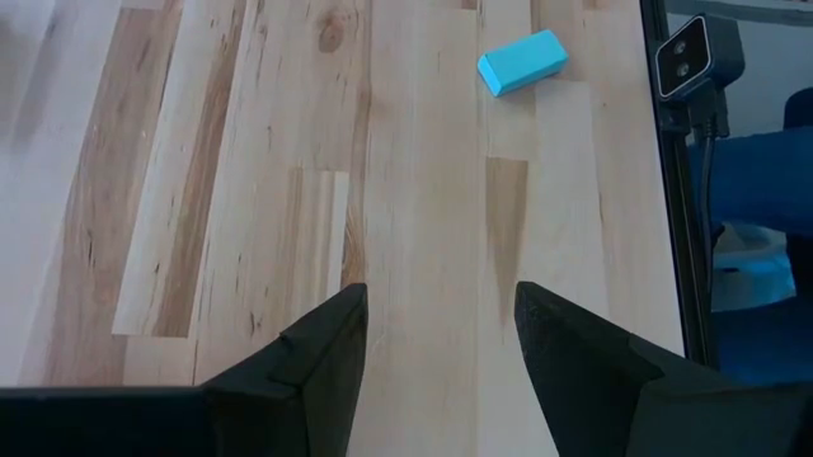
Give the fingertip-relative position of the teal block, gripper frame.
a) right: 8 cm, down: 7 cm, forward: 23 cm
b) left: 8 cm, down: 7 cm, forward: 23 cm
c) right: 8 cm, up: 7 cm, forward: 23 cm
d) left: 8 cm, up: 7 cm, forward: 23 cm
c
